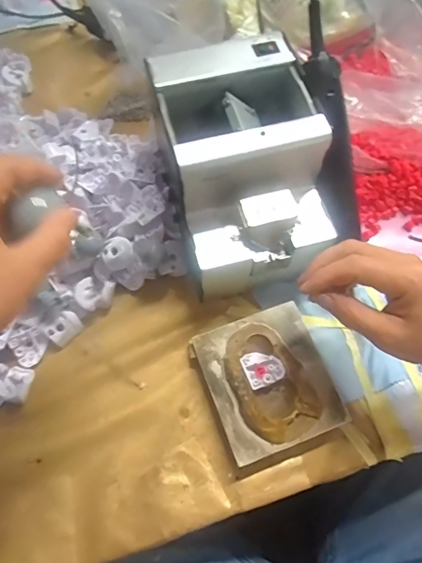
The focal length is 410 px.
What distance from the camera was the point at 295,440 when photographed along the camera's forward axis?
338 millimetres

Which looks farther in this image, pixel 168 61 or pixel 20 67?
pixel 20 67

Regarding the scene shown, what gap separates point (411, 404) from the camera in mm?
372

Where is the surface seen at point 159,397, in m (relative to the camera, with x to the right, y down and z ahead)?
(-0.047, 0.105, 0.372)

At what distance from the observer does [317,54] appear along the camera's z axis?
0.356 metres

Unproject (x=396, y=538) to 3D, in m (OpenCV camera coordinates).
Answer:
(0.188, 0.261, 0.416)

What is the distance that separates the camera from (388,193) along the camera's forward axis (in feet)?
1.509

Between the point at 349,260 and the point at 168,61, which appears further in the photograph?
the point at 168,61

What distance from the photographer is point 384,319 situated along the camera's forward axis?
26.8 cm

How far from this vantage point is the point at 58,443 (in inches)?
14.00

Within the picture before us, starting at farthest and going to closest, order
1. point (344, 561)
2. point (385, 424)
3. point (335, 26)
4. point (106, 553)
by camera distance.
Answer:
point (335, 26), point (344, 561), point (385, 424), point (106, 553)

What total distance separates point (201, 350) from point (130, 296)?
0.098 metres

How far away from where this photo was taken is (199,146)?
0.313m

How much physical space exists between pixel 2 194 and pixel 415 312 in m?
0.247

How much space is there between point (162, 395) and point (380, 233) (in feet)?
0.935

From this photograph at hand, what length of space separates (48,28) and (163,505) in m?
0.662

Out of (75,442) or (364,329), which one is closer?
(364,329)

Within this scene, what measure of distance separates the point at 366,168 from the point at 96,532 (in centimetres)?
43.9

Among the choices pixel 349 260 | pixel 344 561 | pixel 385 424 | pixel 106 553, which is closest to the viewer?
pixel 349 260

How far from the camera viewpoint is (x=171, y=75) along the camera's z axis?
0.344 m

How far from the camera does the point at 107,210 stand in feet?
1.286

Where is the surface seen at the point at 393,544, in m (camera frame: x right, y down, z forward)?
(0.183, 0.265, 0.413)

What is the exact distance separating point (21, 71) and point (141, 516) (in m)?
0.548
